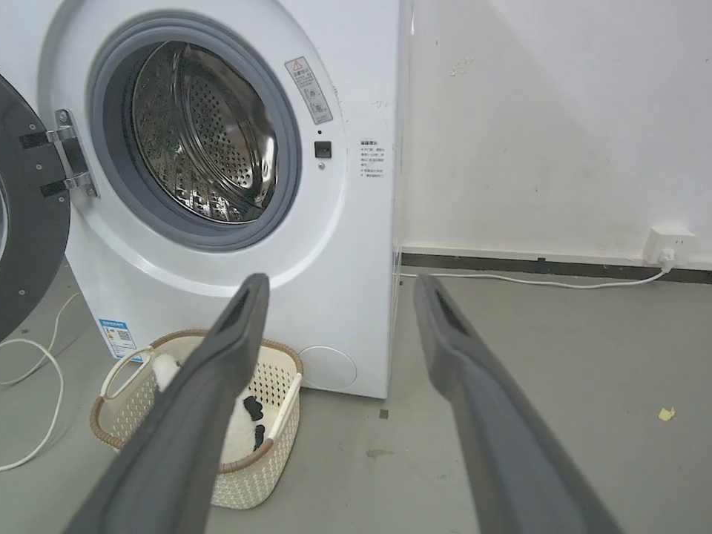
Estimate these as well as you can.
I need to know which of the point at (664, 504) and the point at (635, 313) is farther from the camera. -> Ranking the point at (664, 504) and the point at (635, 313) by depth, the farther comes out as the point at (635, 313).
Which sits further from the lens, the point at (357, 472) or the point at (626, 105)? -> Between the point at (357, 472) and the point at (626, 105), the one that lies farther from the camera is the point at (626, 105).
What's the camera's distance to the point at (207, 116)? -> The depth of the point at (207, 116) is 0.826 m.
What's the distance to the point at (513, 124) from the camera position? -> The depth of the point at (513, 124) is 0.907 m.
